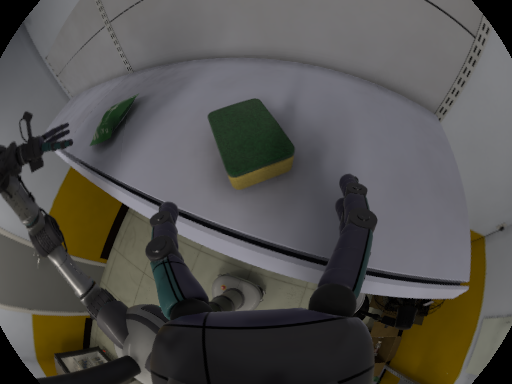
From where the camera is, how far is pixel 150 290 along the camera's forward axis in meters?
1.44

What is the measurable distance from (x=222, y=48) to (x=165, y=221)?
0.42m

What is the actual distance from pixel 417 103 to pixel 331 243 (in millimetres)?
397

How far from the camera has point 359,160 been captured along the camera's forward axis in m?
0.18

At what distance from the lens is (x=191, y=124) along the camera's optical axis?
22.1 cm

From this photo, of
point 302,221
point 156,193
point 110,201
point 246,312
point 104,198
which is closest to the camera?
point 246,312

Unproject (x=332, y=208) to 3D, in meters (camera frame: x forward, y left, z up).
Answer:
(0.155, -0.073, -0.016)

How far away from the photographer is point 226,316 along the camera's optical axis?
0.03 m

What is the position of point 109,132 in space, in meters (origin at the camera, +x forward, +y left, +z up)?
(0.225, 0.267, 0.109)

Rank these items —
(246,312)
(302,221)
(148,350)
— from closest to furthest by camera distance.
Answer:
1. (246,312)
2. (302,221)
3. (148,350)

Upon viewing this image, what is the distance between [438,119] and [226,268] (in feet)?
5.71

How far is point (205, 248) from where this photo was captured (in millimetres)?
1628

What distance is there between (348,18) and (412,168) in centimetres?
28.1

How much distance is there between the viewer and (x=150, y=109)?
0.847 feet

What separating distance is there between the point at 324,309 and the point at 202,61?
0.49 m

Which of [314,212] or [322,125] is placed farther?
[322,125]

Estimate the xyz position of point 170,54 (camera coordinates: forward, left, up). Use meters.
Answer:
(0.340, 0.241, 0.387)

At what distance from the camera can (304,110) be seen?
0.711 ft

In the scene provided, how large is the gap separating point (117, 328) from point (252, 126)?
0.48 m

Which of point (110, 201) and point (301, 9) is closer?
point (301, 9)

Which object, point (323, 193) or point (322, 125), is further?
point (322, 125)

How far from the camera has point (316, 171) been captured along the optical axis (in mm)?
173

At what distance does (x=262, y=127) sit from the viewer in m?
0.16
